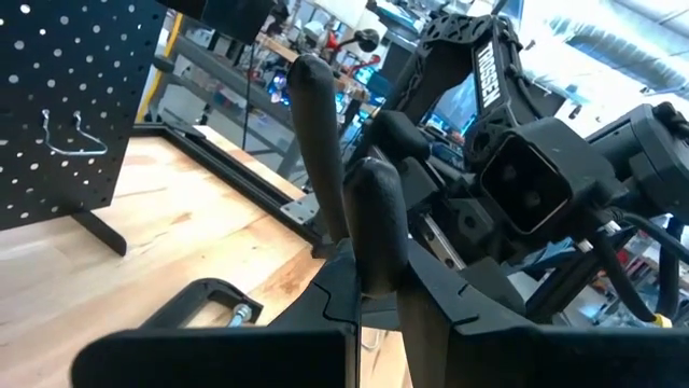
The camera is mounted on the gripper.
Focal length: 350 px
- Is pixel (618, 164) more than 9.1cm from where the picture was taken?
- yep
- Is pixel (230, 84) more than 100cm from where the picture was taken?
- yep
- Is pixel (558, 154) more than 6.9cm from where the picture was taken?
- yep
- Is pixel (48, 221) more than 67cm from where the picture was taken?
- nope
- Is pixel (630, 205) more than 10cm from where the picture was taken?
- yep
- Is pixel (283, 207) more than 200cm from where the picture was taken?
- nope
